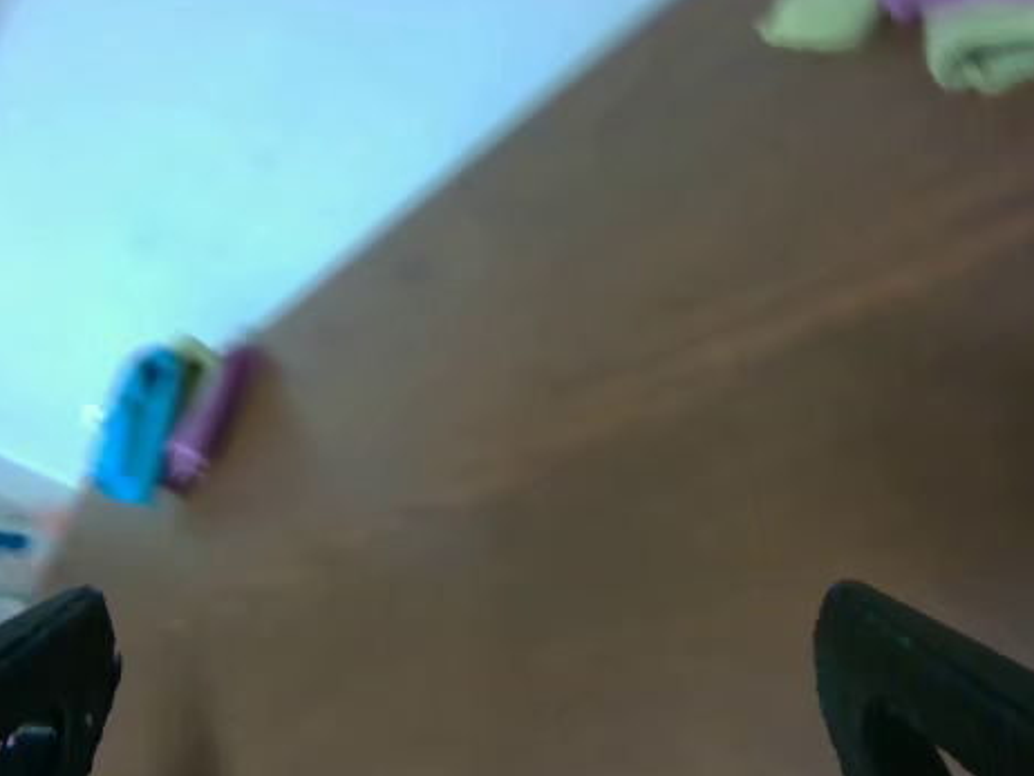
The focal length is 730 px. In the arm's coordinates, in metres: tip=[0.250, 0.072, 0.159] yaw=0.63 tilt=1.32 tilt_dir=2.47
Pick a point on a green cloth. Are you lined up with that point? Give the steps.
Green cloth: at (1001, 43)
Going straight down, the gripper lands: below the picture
Error right in the picture ≈ 0.128 m
Error up in the picture ≈ 0.231 m
Picture right, in the arm's axes = (cos(yaw), sin(yaw)) = (cos(0.63), sin(0.63)) = (0.808, 0.589)
Picture up, in the arm's axes = (-sin(yaw), cos(yaw)) = (-0.589, 0.808)
Move = error right · picture right + error up · picture up = 0.128 · (0.808, 0.589) + 0.231 · (-0.589, 0.808) = (-0.033, 0.262) m
New position = tip + move = (0.250, 0.072) + (-0.033, 0.262) = (0.217, 0.334) m
Distance to move = √((-0.033)² + 0.262²) = 0.264 m
Lined up (within 0.02 m)? 0.264 ≥ 0.02, so no
